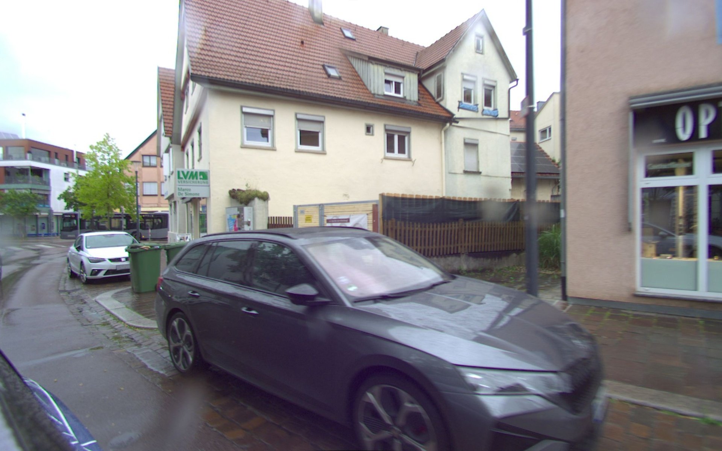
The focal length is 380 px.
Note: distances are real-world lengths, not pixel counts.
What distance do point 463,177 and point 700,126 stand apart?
1190 cm

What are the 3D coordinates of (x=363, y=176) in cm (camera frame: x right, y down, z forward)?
(30, -177, 1430)

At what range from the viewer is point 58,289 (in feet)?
32.7

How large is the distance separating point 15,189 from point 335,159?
56.1 meters

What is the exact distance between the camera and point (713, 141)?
4909mm

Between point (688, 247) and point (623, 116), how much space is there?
2.06m

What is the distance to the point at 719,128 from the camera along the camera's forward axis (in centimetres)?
479

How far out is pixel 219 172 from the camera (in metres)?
11.9

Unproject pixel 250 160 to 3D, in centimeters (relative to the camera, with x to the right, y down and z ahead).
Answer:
(-346, -205, 1235)

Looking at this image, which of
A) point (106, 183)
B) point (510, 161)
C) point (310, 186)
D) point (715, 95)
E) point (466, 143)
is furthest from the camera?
point (106, 183)

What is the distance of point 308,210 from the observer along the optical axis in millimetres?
10703

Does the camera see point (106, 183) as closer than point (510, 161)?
No

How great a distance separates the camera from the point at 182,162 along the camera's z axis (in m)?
21.8

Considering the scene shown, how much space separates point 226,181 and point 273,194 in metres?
1.59

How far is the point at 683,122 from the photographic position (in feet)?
16.4

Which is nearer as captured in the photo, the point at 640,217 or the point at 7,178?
the point at 640,217

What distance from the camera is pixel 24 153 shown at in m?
50.4

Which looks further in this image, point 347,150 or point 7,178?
point 7,178

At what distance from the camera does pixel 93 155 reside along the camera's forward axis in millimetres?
20418

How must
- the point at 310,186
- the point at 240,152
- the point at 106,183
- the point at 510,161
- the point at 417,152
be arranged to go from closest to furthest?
the point at 240,152 → the point at 310,186 → the point at 417,152 → the point at 510,161 → the point at 106,183

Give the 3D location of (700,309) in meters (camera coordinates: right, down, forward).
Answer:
(4.56, 1.10, 4.96)

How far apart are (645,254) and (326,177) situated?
997cm

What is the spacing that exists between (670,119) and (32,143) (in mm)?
67216
